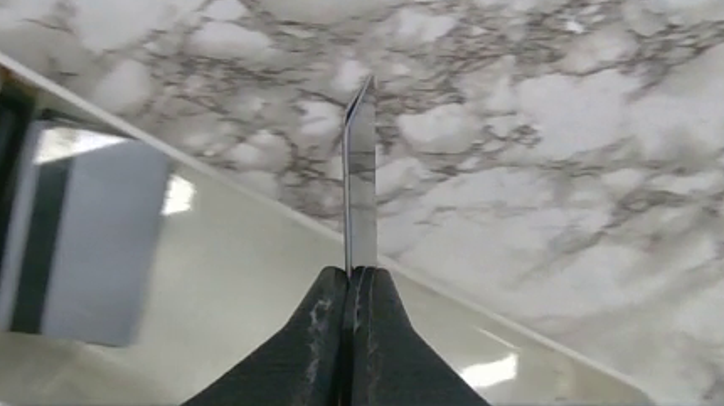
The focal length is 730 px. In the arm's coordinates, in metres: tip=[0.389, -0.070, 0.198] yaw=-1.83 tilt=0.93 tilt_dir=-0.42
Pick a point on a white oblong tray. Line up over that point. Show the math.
White oblong tray: pixel (244, 251)
Where the gripper would land: (285, 250)
Gap right in the image ≈ -0.018 m
Gap up in the image ≈ -0.001 m
Image right, in the arm's axes = (cos(yaw), sin(yaw)) = (cos(-1.83), sin(-1.83)) = (-0.256, -0.967)
Image up, in the arm's axes = (-sin(yaw), cos(yaw)) = (0.967, -0.256)
Move = gap right × image right + gap up × image up = -0.018 × (-0.256, -0.967) + (-0.001) × (0.967, -0.256) = (0.004, 0.018) m
New position = tip + move = (0.389, -0.070) + (0.004, 0.018) = (0.393, -0.052) m
Length of the move = √(0.004² + 0.018²) = 0.018 m
Already lined up (within 0.02 m)? 0.018 < 0.02, so yes
